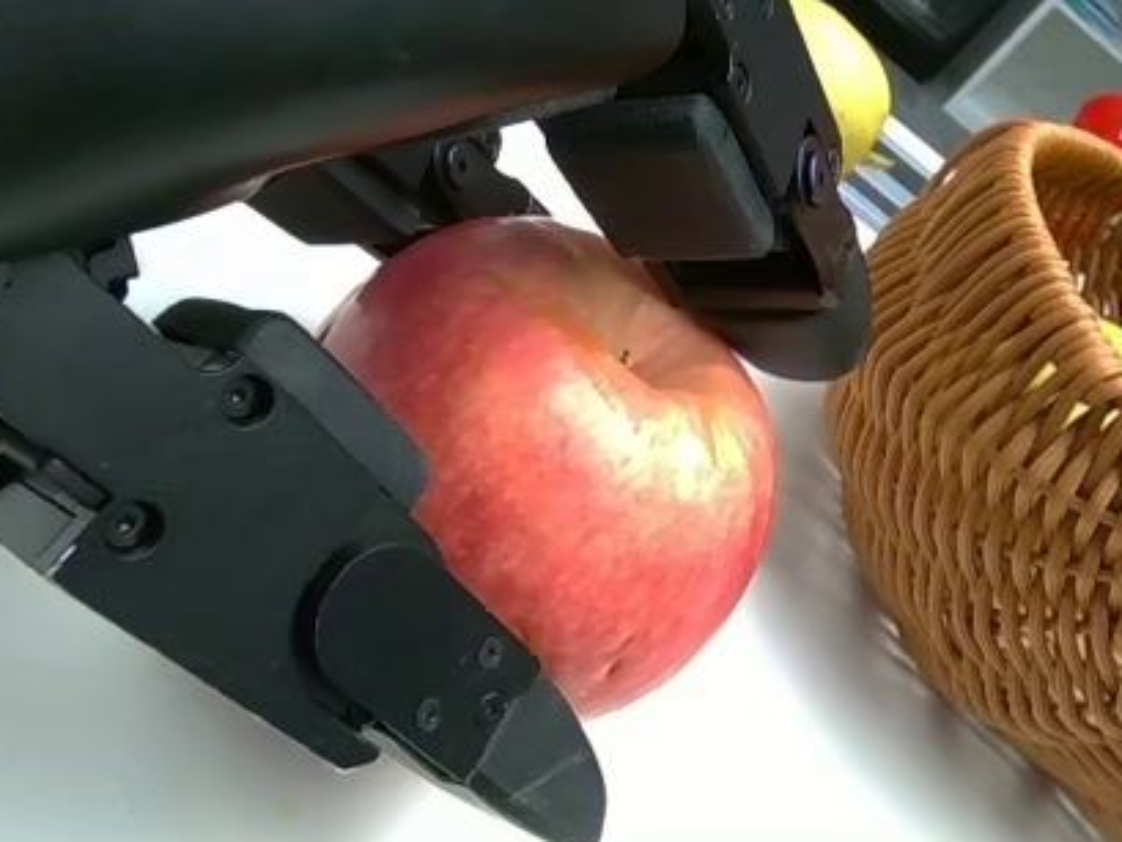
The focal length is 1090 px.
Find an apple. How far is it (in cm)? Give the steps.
Pixel: (591, 429)
Edges: (407, 252), (725, 612)
Apparent size = √((725 - 407)² + (612 - 252)²) = 480 px
Physical size ≈ 6.6 cm
Distance from the camera = focal length · physical size / apparent size = 1090 · 6.6 / 480 = 15.0 cm
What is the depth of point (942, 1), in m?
3.427
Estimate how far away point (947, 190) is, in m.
0.231
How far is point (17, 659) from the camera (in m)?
0.135
